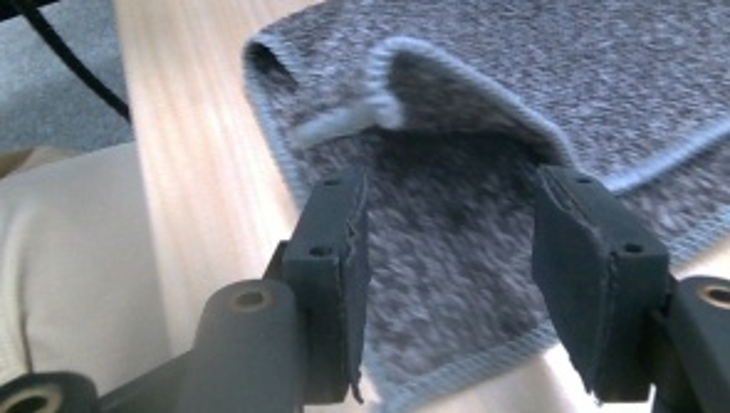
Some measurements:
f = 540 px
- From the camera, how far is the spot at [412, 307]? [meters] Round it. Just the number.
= 0.14
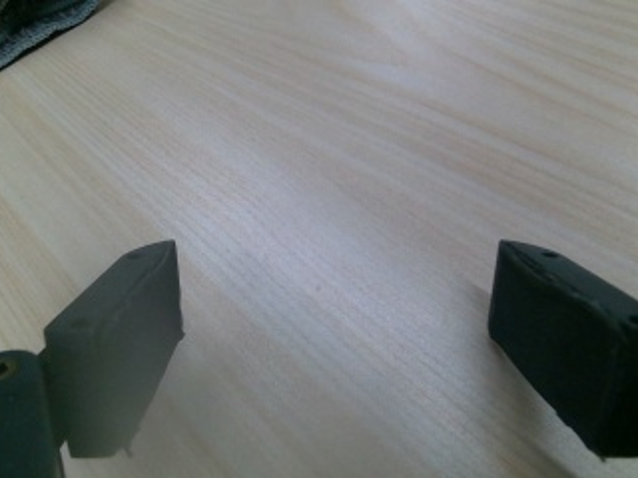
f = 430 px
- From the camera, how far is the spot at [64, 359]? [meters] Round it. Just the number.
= 0.06
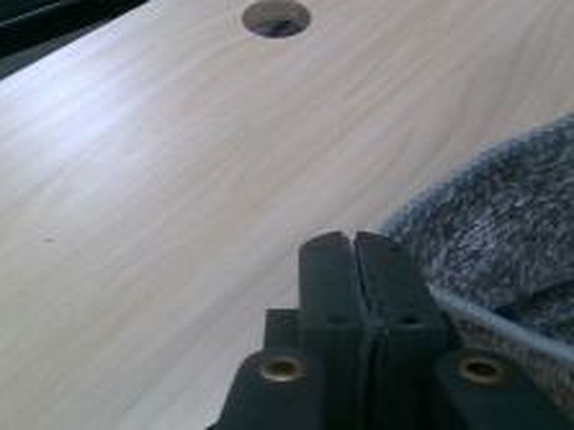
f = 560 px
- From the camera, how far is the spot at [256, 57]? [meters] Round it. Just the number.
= 0.38
